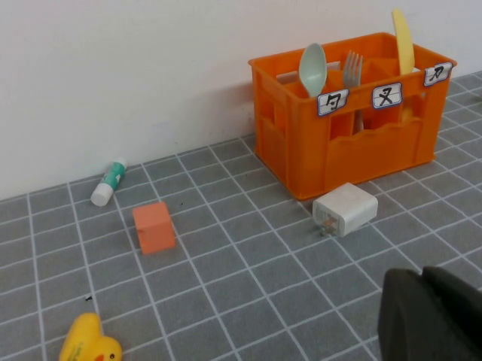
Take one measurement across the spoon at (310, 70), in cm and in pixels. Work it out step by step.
True size ≈ 3.2 cm
Edge pixels: (298, 70), (326, 70)
Size in the image = 326 - 298 = 28 px
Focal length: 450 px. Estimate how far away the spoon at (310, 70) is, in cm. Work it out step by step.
Depth = focal length · true size / size in the image = 450 · 3.2 / 28 = 51.4 cm
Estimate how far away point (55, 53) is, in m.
0.518
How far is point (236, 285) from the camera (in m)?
0.443
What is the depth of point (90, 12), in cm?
50.9
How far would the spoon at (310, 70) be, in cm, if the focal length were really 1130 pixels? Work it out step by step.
Depth = focal length · true size / size in the image = 1130 · 3.2 / 28 = 129.1 cm
